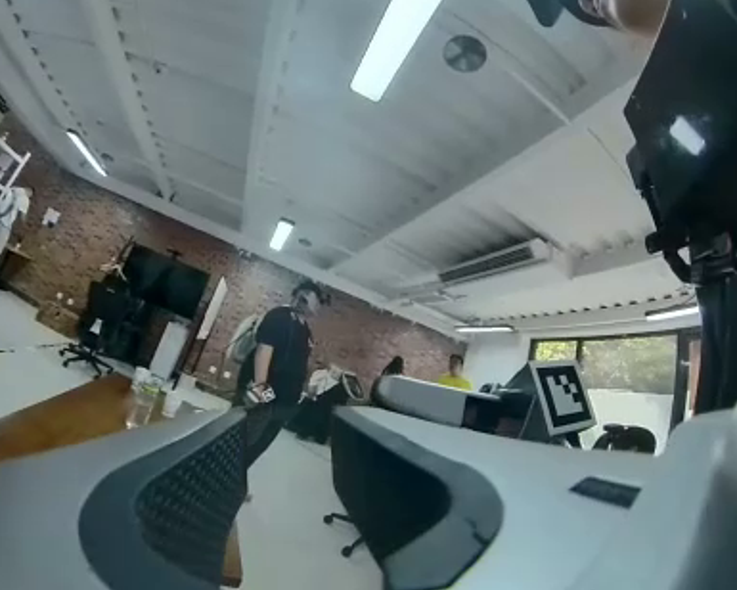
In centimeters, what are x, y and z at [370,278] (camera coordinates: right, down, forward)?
(4.3, -30.6, 559.2)

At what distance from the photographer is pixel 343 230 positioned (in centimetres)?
415.8

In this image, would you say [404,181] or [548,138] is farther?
[404,181]

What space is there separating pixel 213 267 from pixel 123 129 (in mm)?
2681

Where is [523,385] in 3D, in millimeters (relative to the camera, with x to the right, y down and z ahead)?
(140, 82, 256)

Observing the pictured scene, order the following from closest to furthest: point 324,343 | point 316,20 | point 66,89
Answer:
point 316,20 < point 66,89 < point 324,343

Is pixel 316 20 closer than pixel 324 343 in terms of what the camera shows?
Yes

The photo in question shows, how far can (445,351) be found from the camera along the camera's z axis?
6345mm

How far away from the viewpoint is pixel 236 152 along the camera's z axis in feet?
9.36

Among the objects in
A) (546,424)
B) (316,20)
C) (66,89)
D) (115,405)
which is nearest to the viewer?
(546,424)

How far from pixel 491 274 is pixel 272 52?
329.3 cm

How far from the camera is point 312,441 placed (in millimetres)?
4046

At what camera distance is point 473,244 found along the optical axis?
11.764 ft

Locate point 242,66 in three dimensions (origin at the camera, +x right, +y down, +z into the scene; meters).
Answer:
(-0.903, -1.798, 1.699)

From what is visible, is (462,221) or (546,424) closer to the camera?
(546,424)

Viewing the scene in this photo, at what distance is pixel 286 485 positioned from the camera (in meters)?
2.46

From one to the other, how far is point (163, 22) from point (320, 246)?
3.80m

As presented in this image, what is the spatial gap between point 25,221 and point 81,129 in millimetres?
2091

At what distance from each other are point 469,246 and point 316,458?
10.783 ft

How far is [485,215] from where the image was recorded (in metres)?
2.98

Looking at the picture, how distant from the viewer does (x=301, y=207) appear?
3.80 metres

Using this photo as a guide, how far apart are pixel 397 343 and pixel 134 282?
189.31 inches

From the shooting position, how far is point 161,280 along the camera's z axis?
354.6 cm
